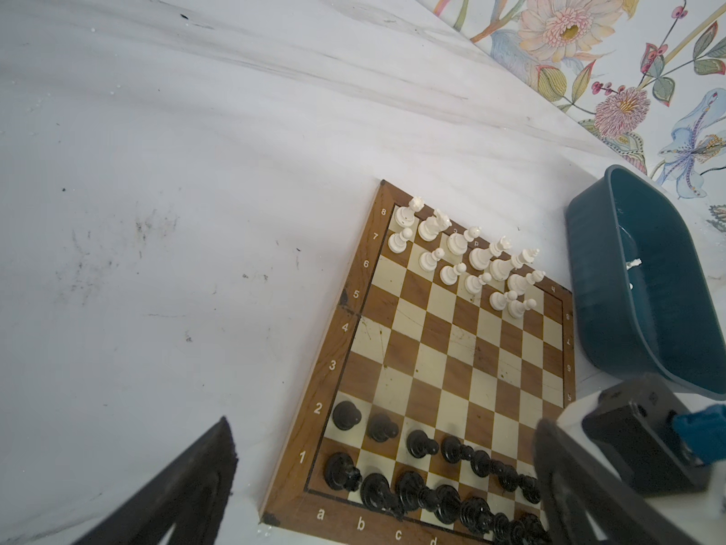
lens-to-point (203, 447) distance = 8.5 cm
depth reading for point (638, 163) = 57.4 cm
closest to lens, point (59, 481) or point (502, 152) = point (59, 481)
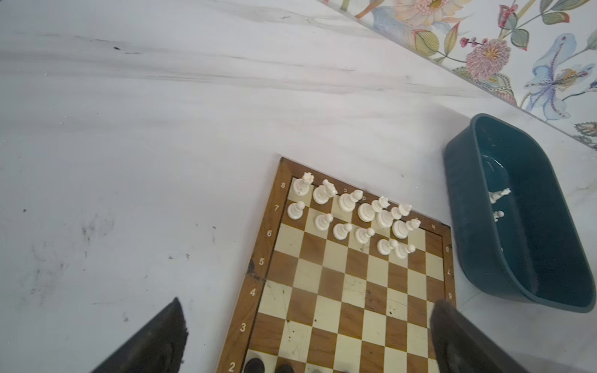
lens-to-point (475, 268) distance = 30.7 cm
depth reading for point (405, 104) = 41.8 cm
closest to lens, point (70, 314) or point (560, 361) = point (70, 314)
